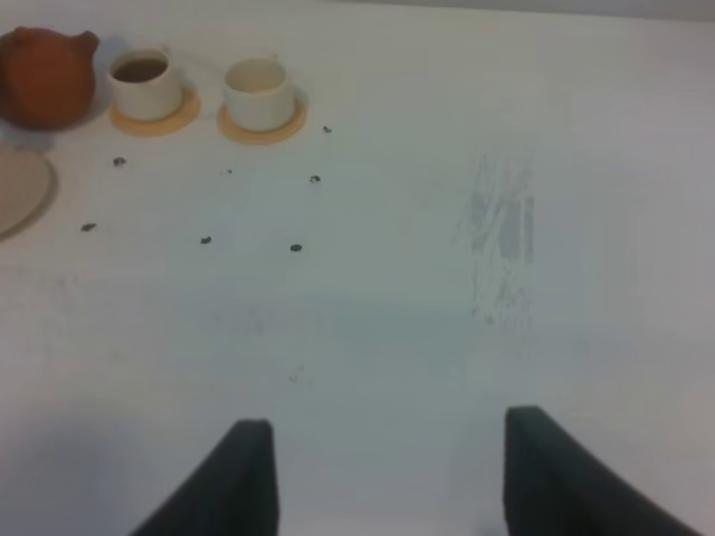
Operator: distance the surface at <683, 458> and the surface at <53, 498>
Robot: 33.7 cm
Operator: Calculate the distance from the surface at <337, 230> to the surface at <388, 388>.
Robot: 13.5 cm
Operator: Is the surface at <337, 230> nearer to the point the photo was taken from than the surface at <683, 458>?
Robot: no
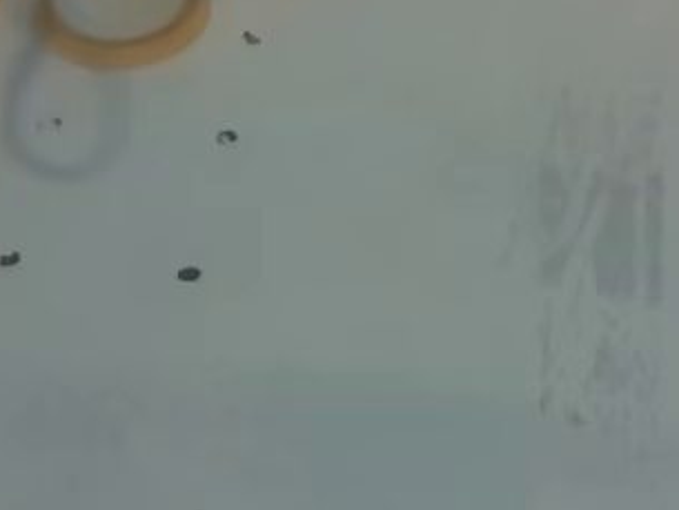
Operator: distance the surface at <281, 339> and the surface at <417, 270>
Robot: 5.7 cm
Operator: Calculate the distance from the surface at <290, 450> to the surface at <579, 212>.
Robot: 14.7 cm
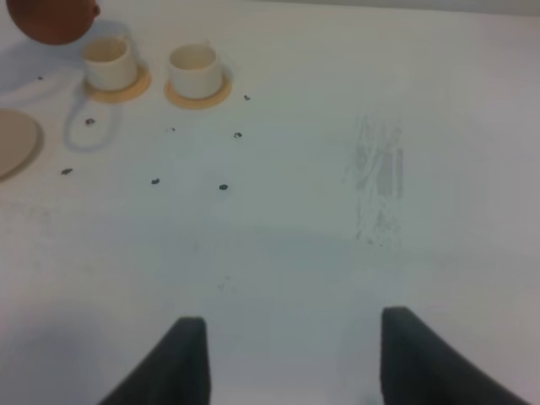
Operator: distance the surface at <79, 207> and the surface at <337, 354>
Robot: 26.3 cm
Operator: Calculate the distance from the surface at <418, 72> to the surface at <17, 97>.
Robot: 45.2 cm
